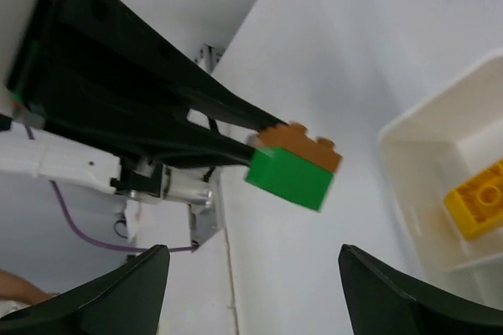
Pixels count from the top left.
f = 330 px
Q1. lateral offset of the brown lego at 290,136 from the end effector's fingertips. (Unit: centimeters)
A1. That's 1.6 centimeters to the right.

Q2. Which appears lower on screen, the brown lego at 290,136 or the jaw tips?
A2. In the photo, the jaw tips appear lower than the brown lego at 290,136.

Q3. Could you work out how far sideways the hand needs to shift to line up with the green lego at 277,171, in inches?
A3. I'd say 0.4 inches to the right.

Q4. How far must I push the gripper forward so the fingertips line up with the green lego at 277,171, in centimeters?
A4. That'd be 2.5 centimeters.

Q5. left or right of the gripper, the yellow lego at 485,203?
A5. The yellow lego at 485,203? right.

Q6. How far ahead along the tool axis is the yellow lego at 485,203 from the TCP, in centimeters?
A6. The yellow lego at 485,203: 5.4 centimeters.

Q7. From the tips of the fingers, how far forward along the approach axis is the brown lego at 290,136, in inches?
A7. Roughly 1.4 inches.

